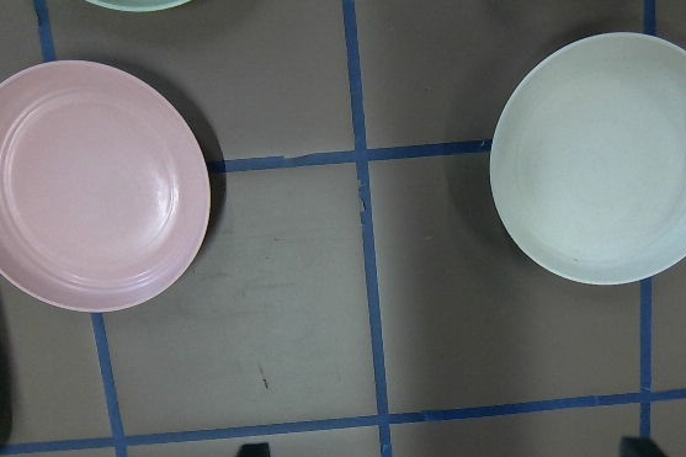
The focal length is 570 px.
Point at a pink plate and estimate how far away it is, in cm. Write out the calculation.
Location: (105, 200)
Edges: (104, 65), (104, 311)
Span in the image = 311 - 65 = 246 px
True span ~ 19.8 cm
Distance = focal length * true span / span in the image = 570 * 19.8 / 246 = 45.9 cm
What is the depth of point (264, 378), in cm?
51.2
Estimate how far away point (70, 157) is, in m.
0.47
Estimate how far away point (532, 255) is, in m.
0.47
